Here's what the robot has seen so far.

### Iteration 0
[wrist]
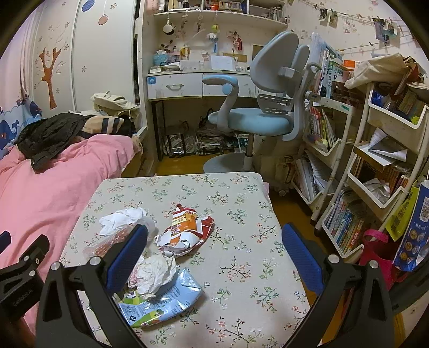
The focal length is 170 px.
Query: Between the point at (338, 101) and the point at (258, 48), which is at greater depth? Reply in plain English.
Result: I think the point at (258, 48).
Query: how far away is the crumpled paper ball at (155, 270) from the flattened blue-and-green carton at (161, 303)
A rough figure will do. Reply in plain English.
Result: About 2 inches, straight-line.
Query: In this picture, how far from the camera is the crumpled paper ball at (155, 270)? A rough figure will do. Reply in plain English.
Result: It's roughly 8 inches from the lens.
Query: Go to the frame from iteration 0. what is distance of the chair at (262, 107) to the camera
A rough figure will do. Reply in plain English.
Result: The depth is 25 inches.
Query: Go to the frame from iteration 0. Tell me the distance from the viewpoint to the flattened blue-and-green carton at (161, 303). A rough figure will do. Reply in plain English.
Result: I'd estimate 7 inches.

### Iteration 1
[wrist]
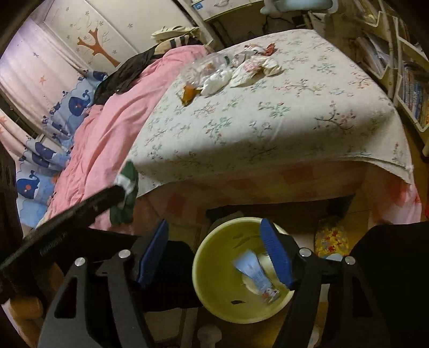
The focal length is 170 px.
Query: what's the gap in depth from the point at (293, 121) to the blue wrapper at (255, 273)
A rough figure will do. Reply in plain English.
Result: By about 8 inches.
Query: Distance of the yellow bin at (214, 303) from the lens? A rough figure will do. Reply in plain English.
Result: The depth is 11 inches.
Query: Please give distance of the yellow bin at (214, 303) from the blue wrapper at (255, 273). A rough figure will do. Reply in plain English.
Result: About 6 inches.
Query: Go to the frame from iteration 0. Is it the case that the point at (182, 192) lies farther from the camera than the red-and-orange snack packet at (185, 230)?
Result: Yes.
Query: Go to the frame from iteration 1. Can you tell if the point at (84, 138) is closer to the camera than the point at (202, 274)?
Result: No.
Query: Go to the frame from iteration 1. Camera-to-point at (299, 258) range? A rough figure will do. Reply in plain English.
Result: 3 inches or so.
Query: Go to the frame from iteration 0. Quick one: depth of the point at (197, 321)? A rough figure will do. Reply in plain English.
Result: Maybe 7 inches.
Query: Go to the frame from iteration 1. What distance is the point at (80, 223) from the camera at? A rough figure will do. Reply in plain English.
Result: Approximately 3 inches.
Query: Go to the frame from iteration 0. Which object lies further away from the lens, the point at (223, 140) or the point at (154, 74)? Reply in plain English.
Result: The point at (223, 140) is the farther one.
